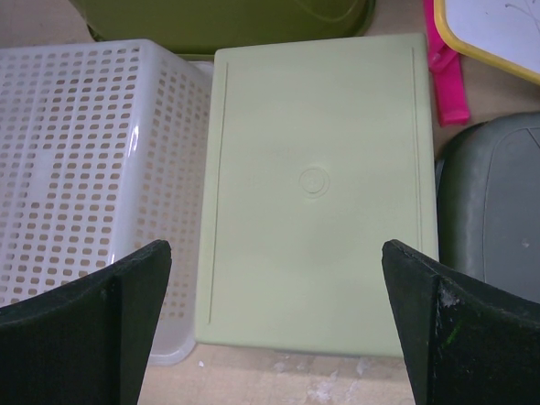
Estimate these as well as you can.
Distance from the spot at pixel (416,49) to the box at pixel (314,181) (mm)? No need to be exact. Leave out the unit.
Answer: 138
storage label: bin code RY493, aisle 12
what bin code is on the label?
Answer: the bin code is RY493.
How far off is the spot at pixel (252,237) from the spot at pixel (358,99) (mm)? No need to be exact. Leave out the unit.
Answer: 144
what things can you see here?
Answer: a white basket with holes, a pale green flat-topped item, a dark green item, a grey item, and a pink item next to a white board with a yellow edge.
Less than 170 mm between the lens and the spot at pixel (362,381)? Yes or no?
Answer: no
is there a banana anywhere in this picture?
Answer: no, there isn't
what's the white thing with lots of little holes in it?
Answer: a plastic basket
